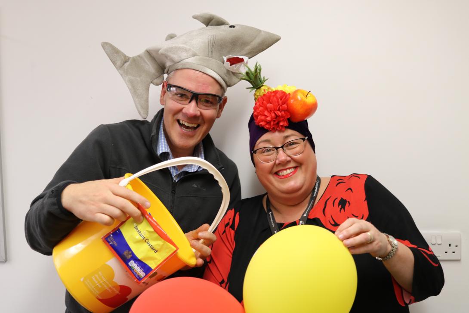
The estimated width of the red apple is 7.1 cm.
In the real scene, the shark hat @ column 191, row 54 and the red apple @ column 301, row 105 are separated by 31.4 cm, point to point.
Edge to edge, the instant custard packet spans 11.8 cm.
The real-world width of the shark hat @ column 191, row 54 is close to 21.1 cm.
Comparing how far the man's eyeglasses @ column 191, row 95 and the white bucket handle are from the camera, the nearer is the white bucket handle.
